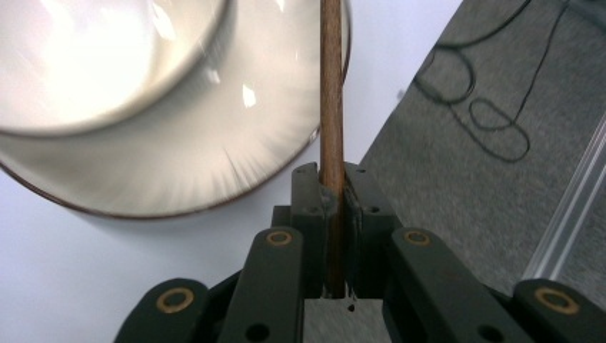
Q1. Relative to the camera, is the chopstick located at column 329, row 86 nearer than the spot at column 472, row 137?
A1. Yes

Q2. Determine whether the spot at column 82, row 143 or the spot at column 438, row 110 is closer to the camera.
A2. The spot at column 82, row 143

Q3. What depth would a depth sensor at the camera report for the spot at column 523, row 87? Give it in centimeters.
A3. 90.6 cm

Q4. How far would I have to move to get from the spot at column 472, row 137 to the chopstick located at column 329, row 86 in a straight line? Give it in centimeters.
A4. 91.0 cm

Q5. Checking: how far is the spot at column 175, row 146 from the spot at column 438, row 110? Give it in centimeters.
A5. 85.9 cm

